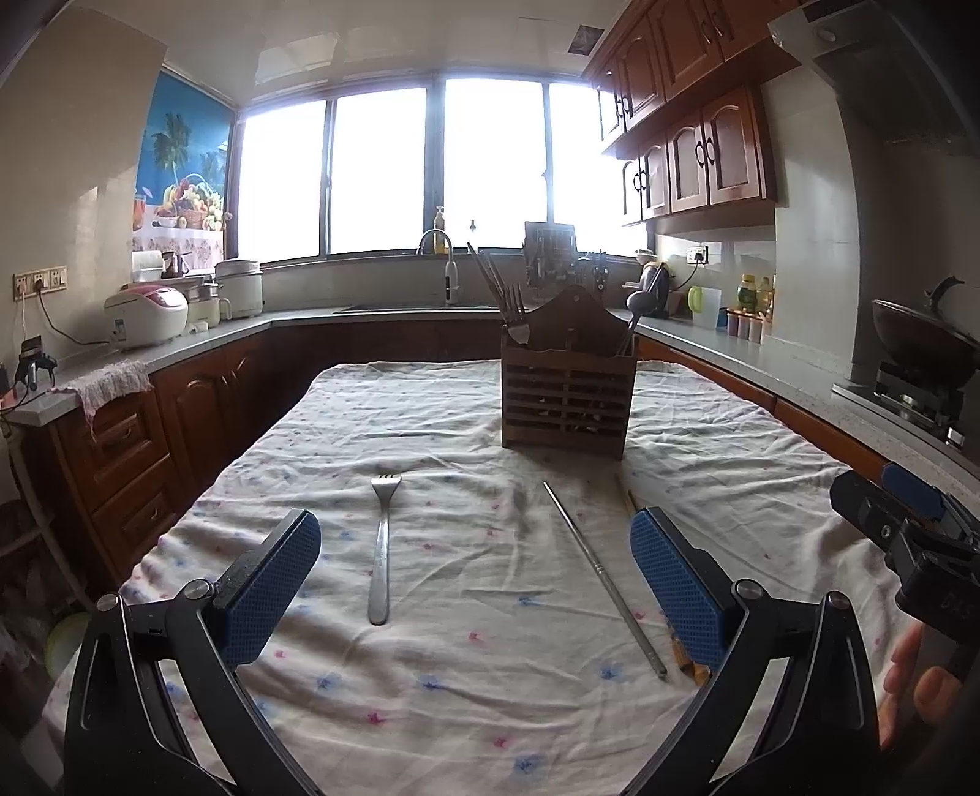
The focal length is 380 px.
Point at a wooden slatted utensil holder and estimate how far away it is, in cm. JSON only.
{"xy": [566, 390], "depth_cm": 39.6}
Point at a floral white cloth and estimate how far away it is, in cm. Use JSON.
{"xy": [505, 675], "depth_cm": 16.1}
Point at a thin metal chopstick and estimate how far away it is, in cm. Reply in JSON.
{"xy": [587, 548], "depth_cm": 26.0}
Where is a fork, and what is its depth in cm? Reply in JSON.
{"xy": [386, 485], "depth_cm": 32.7}
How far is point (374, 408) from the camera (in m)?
0.547
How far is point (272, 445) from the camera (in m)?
0.417
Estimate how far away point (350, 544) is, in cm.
26.5
